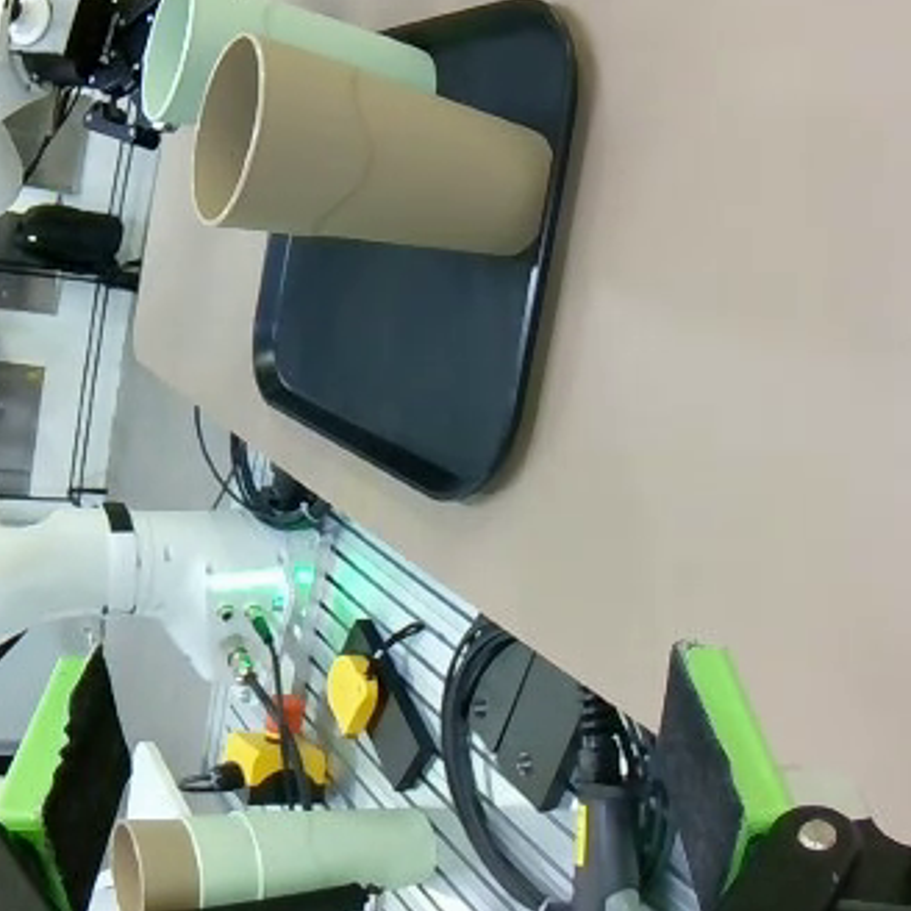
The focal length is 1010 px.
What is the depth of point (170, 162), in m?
1.078
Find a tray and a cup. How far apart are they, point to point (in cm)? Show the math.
Tray: at (395, 348), depth ≈ 59.7 cm
Cup: at (315, 145), depth ≈ 40.2 cm
Offset in the image plane ≈ 8.4 cm
Depth offset = 59.7 - 40.2 = 19.5 cm
Distance = √(offset in the image plane² + depth offset²) = √(8.4² + 19.5²) = 21.2 cm
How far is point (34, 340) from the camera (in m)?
4.223
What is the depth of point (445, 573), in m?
0.529
